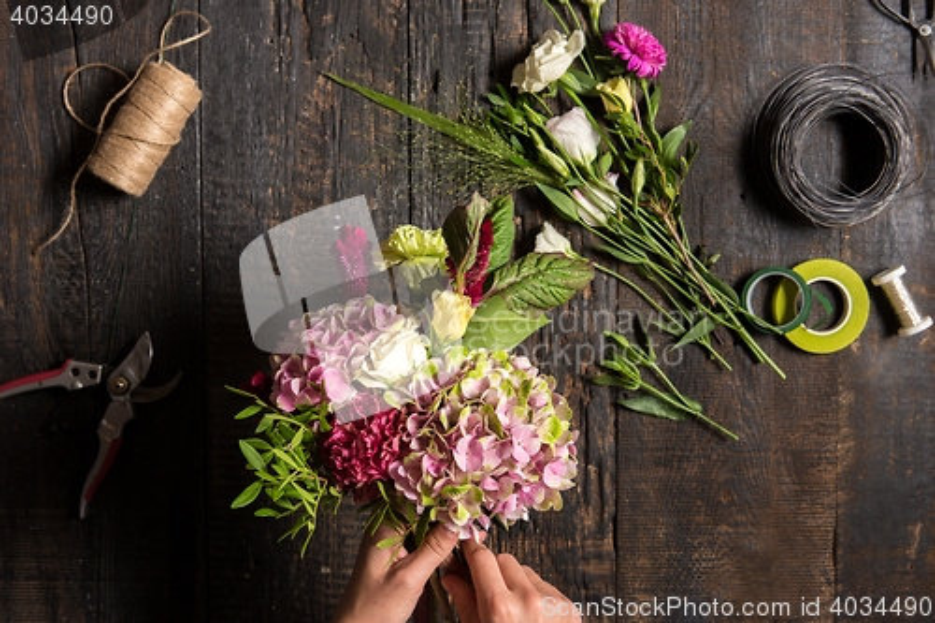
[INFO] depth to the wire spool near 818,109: 61.4 centimeters
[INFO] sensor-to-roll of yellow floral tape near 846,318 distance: 64.3 centimeters
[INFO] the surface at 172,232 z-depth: 62.1 centimeters
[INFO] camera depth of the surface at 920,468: 66.1 centimeters
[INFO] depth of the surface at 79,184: 62.0 centimeters
